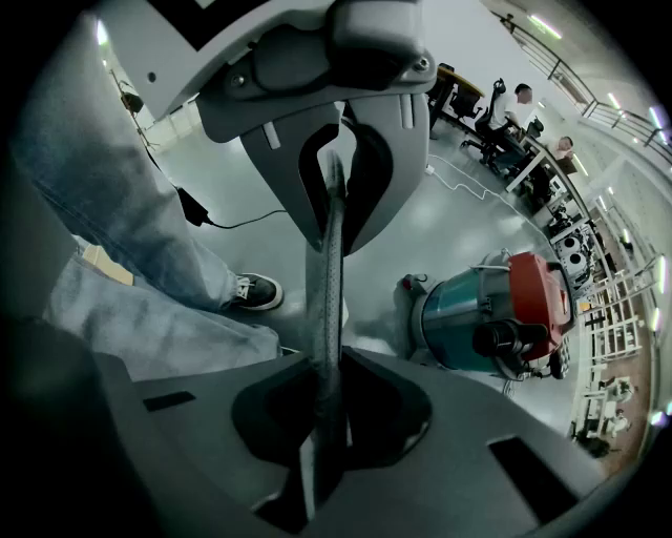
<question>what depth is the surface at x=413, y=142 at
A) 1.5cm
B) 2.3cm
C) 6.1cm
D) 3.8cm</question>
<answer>C</answer>
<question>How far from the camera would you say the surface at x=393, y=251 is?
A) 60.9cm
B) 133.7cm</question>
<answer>A</answer>
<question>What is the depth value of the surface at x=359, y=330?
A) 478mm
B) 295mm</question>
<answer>A</answer>
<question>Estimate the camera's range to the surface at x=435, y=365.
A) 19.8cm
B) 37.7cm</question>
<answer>B</answer>
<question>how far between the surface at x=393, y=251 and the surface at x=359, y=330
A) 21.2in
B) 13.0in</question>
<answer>B</answer>
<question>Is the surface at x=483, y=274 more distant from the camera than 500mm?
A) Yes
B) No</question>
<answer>B</answer>
